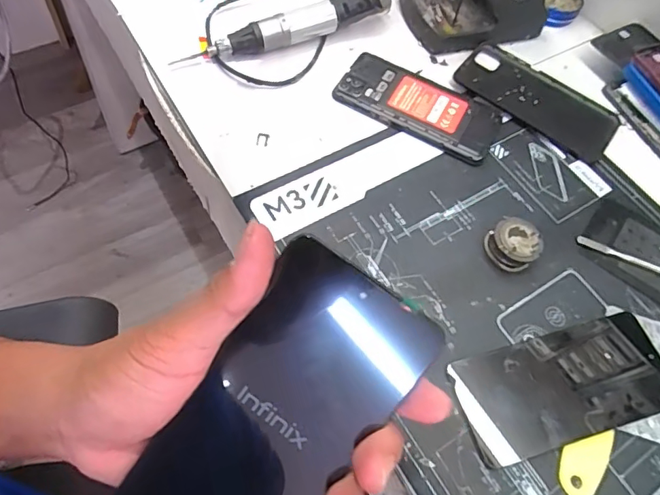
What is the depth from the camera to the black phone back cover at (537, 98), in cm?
50.6
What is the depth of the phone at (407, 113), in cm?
48.7
